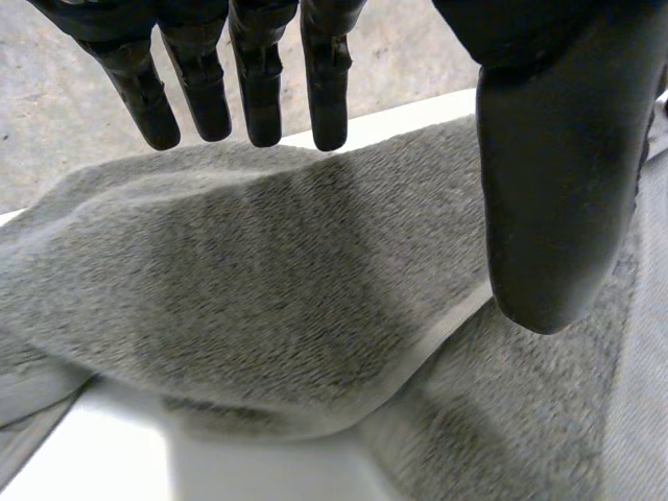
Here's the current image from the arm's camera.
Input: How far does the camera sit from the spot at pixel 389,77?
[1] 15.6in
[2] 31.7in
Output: [2] 31.7in
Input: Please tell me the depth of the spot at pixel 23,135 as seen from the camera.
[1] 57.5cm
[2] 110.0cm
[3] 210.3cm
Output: [1] 57.5cm
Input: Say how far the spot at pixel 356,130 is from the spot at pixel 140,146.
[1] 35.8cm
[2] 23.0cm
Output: [1] 35.8cm
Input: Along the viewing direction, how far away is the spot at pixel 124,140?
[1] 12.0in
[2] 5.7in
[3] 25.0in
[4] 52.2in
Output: [3] 25.0in
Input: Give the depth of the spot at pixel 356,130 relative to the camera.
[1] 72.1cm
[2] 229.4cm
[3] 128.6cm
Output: [1] 72.1cm
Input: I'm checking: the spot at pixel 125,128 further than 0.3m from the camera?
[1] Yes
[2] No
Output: [1] Yes
